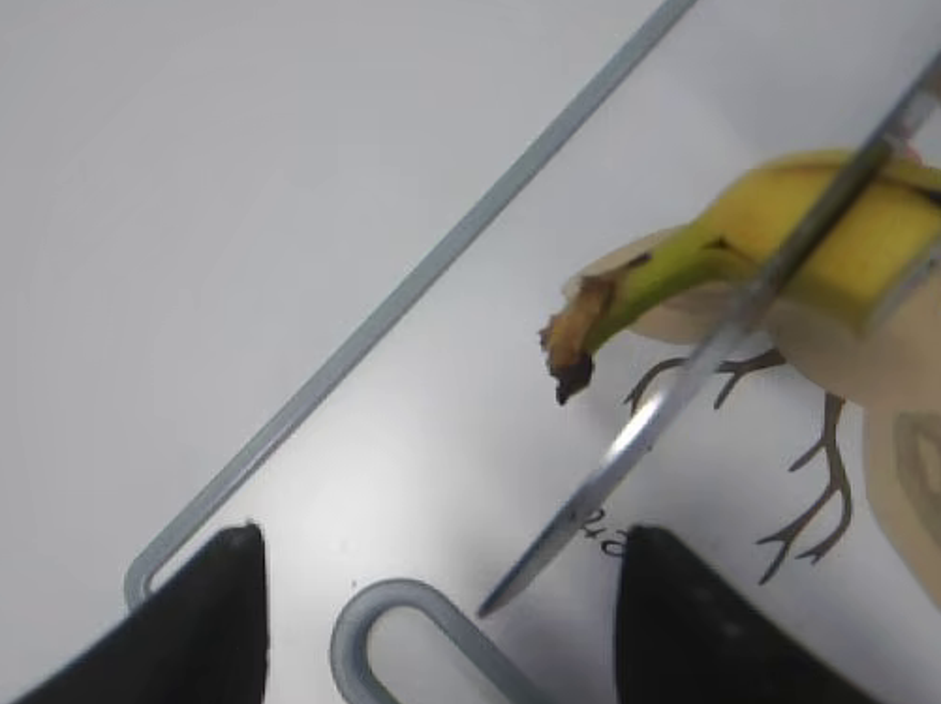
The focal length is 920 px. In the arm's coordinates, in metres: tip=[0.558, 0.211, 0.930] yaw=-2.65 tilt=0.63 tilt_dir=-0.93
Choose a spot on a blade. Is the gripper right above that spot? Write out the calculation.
Blade: at (650, 421)
Where the gripper would land: (486, 599)
Gap right in the picture ≈ 0.050 m
Gap up in the picture ≈ 0.054 m
Picture right, in the arm's axes = (cos(yaw), sin(yaw)) = (cos(-2.65), sin(-2.65)) = (-0.882, -0.472)
Picture up, in the arm's axes = (-sin(yaw), cos(yaw)) = (0.472, -0.882)
Move = gap right × picture right + gap up × picture up = 0.050 × (-0.882, -0.472) + 0.054 × (0.472, -0.882) = (-0.019, -0.071) m
New position = tip + move = (0.558, 0.211) + (-0.019, -0.071) = (0.539, 0.140) m
Distance to move = √((-0.019)² + (-0.071)²) = 0.073 m
Lined up (within 0.02 m)? 0.073 ≥ 0.02, so no
